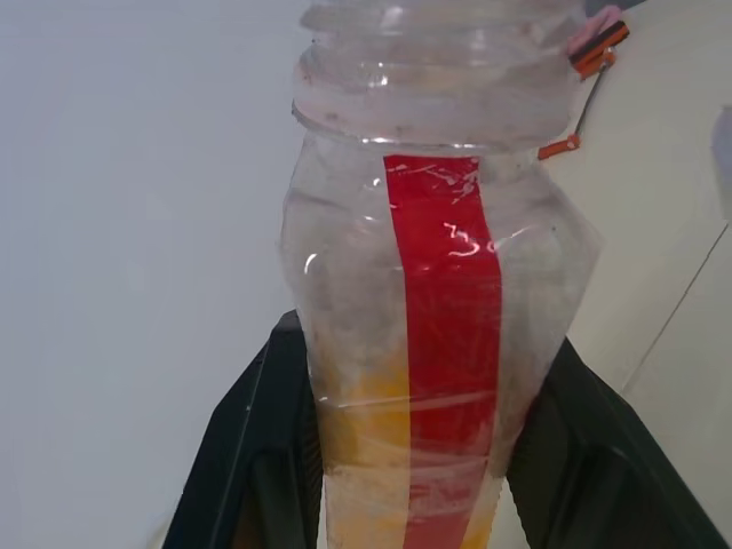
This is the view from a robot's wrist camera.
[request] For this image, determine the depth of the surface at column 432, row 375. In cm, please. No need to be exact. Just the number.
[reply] 6
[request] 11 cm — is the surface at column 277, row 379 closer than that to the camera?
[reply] yes
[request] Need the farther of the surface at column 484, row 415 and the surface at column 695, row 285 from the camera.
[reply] surface at column 695, row 285
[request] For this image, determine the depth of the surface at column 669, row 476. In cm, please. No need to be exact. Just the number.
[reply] 6
